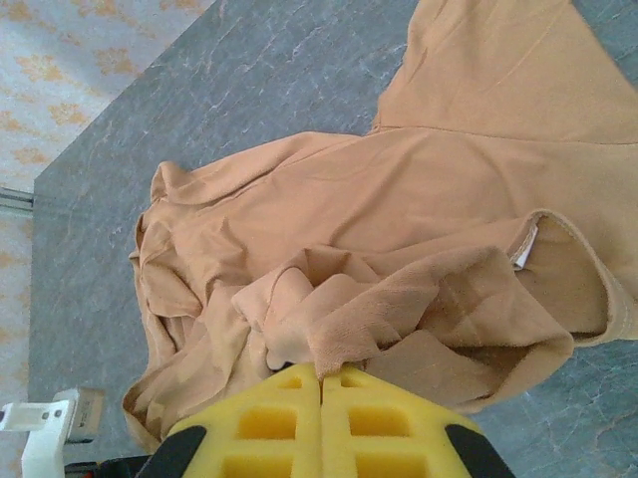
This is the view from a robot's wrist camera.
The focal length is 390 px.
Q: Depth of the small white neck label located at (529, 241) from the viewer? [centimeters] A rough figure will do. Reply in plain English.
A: Along the camera's viewing axis, the small white neck label located at (529, 241) is 23 cm out.
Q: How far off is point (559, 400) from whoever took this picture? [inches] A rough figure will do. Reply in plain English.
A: From where the picture was taken, point (559, 400) is about 9 in away.
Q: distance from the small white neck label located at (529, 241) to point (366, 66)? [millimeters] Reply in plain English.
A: Straight-line distance, the small white neck label located at (529, 241) to point (366, 66): 200 mm.
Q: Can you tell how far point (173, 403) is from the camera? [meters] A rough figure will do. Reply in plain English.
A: The distance between the lens and point (173, 403) is 0.37 m.
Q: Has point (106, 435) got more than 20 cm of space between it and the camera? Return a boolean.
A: true
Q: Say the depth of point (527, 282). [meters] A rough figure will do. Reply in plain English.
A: Seen from the camera, point (527, 282) lies at a depth of 0.23 m.
